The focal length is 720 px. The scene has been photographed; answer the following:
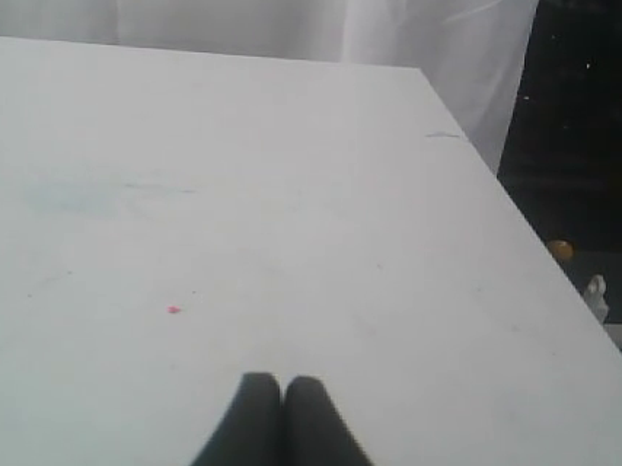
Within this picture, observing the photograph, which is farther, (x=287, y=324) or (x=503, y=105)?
(x=503, y=105)

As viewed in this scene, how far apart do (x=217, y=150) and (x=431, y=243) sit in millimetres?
183

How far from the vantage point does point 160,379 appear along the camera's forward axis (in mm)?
345

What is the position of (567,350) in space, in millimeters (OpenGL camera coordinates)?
(138, -63, -395)

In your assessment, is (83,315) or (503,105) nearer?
(83,315)

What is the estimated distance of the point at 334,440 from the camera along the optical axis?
94mm

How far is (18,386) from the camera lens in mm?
331

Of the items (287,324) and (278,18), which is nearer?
(287,324)

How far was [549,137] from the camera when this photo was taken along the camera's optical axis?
6.479ft

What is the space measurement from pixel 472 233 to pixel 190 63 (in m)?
0.34

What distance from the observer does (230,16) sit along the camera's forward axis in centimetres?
72.5

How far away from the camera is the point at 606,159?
6.322ft

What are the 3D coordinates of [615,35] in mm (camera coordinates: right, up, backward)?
(775, 504, -1879)

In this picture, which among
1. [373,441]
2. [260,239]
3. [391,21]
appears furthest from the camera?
[391,21]

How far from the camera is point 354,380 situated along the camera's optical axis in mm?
358

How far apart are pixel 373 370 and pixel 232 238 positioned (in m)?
0.14

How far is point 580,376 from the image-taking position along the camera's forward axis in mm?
379

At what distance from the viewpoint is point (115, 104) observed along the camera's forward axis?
597mm

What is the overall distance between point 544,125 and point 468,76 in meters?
1.33

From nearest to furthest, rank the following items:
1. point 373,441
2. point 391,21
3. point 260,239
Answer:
1. point 373,441
2. point 260,239
3. point 391,21

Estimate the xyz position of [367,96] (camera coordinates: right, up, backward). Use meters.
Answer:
(0.052, 0.126, -0.665)

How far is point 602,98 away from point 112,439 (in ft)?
6.30

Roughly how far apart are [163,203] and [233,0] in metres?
0.32
